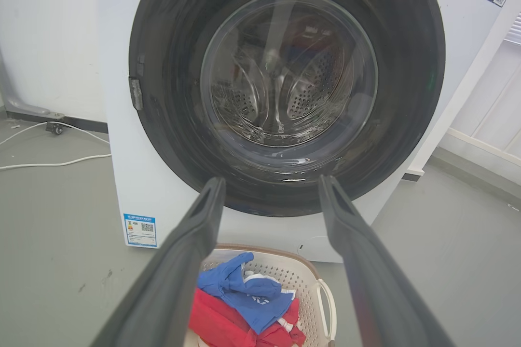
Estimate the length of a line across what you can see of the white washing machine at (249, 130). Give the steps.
True size ≈ 56.2 cm
Endpoints: (109, 130), (425, 130)
Size in the image = 425 − 109 = 316 px
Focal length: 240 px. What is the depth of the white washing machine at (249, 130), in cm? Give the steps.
Depth = focal length × true size / size in the image = 240 × 56.2 / 316 = 42.7 cm
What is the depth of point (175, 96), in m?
0.38
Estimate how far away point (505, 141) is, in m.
1.58
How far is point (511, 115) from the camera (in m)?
1.51
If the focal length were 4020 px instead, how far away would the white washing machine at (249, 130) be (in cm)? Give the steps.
Depth = focal length × true size / size in the image = 4020 × 56.2 / 316 = 714.9 cm
